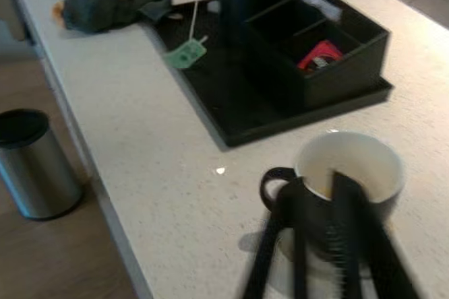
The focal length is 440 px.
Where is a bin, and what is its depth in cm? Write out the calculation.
Location: (30, 163)
Endpoints: (4, 111), (63, 215)
Apparent size = sqrt((63 - 4)^2 + (215 - 111)^2) = 120 px
Actual size ≈ 38.2 cm
Distance from the camera = focal length * actual size / apparent size = 440 * 38.2 / 120 = 140.1 cm
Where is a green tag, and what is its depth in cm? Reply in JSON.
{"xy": [185, 55], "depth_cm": 62.2}
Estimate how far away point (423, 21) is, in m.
0.73
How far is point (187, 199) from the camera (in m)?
0.46
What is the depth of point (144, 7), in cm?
69.8
